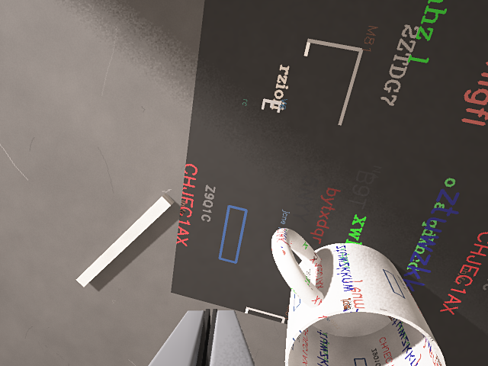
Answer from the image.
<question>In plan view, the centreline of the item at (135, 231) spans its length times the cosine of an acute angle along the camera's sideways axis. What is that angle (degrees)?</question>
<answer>44 deg</answer>
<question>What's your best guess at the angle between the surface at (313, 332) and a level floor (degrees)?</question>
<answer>87 deg</answer>
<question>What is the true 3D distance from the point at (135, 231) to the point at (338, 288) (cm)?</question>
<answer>14.2 cm</answer>
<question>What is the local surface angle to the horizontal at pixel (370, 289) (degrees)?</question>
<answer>89 deg</answer>
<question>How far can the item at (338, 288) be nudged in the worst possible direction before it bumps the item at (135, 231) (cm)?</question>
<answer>7.5 cm</answer>
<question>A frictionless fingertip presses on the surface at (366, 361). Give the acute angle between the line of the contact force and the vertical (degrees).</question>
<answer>88 deg</answer>
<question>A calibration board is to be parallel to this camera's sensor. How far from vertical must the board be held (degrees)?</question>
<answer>68 deg</answer>
